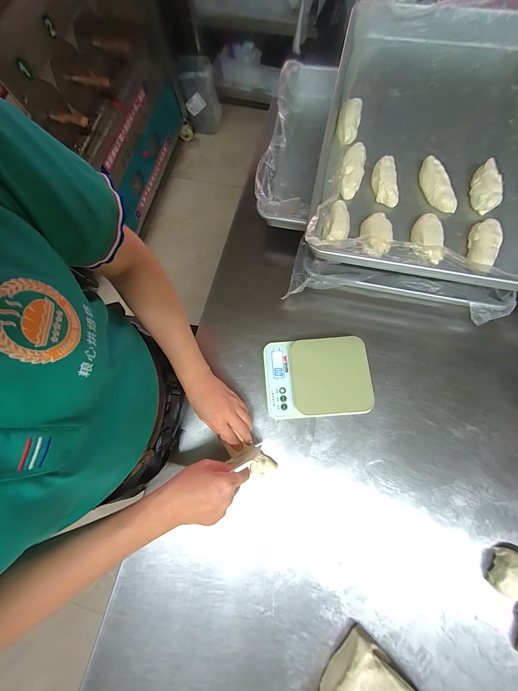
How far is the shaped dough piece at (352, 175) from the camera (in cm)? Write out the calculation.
Endpoints: (356, 142), (348, 200)
Real span ~ 11.1 cm
Span in the image = sqrt((356 - 348)**2 + (200 - 142)**2) = 59 px
Focal length ~ 240 px
Depth = focal length * real span / span in the image = 240 * 11.1 / 59 = 45.2 cm
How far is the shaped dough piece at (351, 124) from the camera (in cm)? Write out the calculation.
Endpoints: (353, 98), (344, 145)
Real span ~ 9.5 cm
Span in the image = sqrt((353 - 344)**2 + (145 - 98)**2) = 48 px
Depth = focal length * real span / span in the image = 240 * 9.5 / 48 = 47.5 cm
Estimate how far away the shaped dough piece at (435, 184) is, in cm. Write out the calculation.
Endpoints: (427, 156), (452, 213)
Real span ~ 11.5 cm
Span in the image = sqrt((452 - 427)**2 + (213 - 156)**2) = 62 px
Depth = focal length * real span / span in the image = 240 * 11.5 / 62 = 44.5 cm
